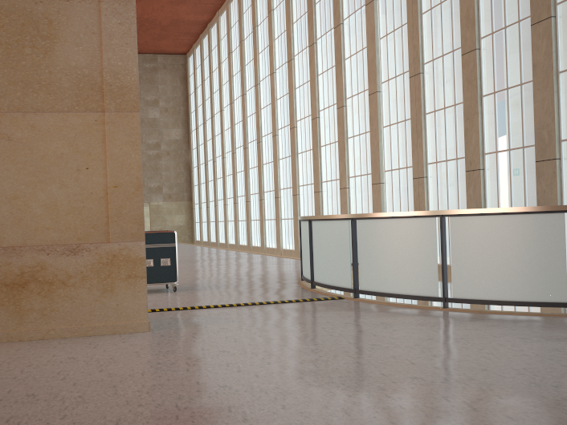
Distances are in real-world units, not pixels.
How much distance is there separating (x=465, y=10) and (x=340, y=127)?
10213 mm

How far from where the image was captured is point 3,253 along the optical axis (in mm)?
10601

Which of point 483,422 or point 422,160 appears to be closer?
point 483,422

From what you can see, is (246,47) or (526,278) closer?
(526,278)

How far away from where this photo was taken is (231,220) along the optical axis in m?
51.5

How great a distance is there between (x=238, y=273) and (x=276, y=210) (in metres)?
17.7

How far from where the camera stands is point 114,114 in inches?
439

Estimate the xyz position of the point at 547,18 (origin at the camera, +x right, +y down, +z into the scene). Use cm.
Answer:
(652, -480, 1814)

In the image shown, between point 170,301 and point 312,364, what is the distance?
24.9 feet

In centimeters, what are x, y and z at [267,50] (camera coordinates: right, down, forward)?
(-98, -942, 4166)

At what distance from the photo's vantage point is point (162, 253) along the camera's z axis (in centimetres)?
1745

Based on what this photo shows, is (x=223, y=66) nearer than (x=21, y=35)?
No

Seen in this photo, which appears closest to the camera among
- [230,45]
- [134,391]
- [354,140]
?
[134,391]

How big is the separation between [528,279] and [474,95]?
1054 cm

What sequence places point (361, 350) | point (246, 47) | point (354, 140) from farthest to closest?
point (246, 47) → point (354, 140) → point (361, 350)

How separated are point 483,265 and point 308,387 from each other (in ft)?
19.9

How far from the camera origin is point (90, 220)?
1103 centimetres

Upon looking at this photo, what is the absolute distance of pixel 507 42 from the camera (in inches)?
785

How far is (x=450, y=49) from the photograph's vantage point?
22.7 metres

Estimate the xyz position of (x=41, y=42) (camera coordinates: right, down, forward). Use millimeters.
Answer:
(-3751, -2632, 10871)

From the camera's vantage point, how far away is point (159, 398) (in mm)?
6915

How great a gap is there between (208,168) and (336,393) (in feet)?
172

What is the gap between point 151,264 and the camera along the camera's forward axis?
17491mm
